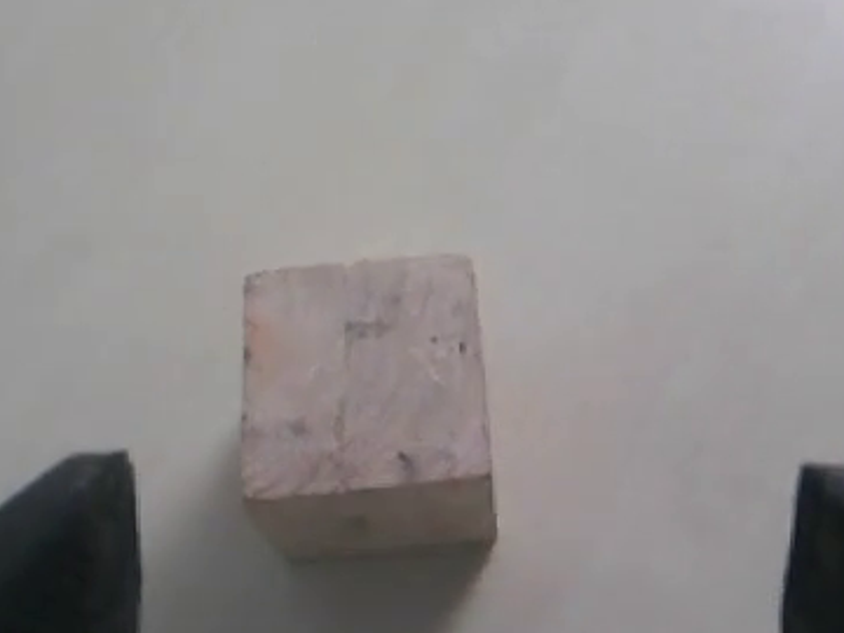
0.022 m of clearance, enough for the small greyish-beige cube? Return a boolean.
false
distance from camera to the small greyish-beige cube, in meters?
0.183
